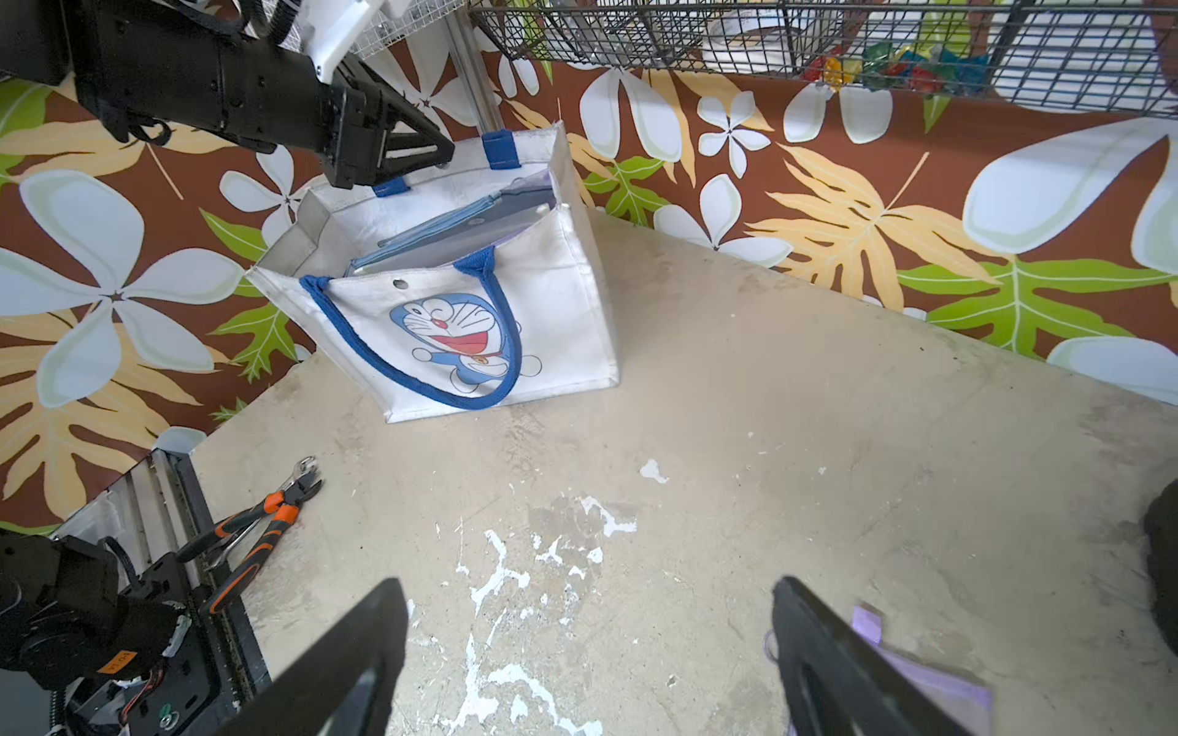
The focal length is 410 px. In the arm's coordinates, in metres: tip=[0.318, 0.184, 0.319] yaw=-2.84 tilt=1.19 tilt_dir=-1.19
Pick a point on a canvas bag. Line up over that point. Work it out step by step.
Canvas bag: pixel (419, 333)
Going straight down, the gripper lands at: (664, 711)
Offset right in the image ≈ -0.221 m
Offset up in the image ≈ 0.293 m
Image right, in the arm's axes = (cos(yaw), sin(yaw)) = (cos(-2.84), sin(-2.84)) = (-0.955, -0.297)
Image up, in the arm's axes = (-sin(yaw), cos(yaw)) = (0.297, -0.955)
Move = offset right × image right + offset up × image up = -0.221 × (-0.955, -0.297) + 0.293 × (0.297, -0.955) = (0.298, -0.214) m
Target = tip + move = (0.318, 0.184) + (0.298, -0.214) = (0.616, -0.030) m
Distance to move = √(0.298² + (-0.214)²) = 0.367 m
Lined up before moving (within 0.02 m)? 0.367 ≥ 0.02, so no
